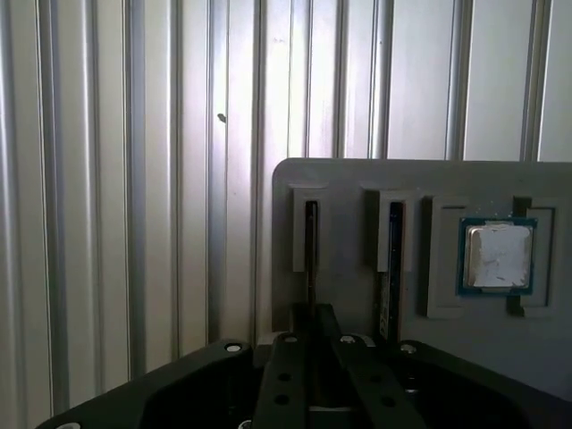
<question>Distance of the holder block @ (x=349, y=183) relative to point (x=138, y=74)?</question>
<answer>Approximately 11.4 centimetres</answer>
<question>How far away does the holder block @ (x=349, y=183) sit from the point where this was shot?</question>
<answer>Approximately 16.7 centimetres</answer>
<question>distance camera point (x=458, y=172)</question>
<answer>Approximately 16.9 centimetres</answer>
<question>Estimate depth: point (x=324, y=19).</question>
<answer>Approximately 16.9 centimetres</answer>
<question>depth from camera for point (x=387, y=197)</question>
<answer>Approximately 14.9 centimetres</answer>
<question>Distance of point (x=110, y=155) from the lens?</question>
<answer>Approximately 17.2 centimetres</answer>
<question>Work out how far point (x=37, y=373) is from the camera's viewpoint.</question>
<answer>Approximately 18.0 centimetres</answer>
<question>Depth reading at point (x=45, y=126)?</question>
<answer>Approximately 16.9 centimetres</answer>
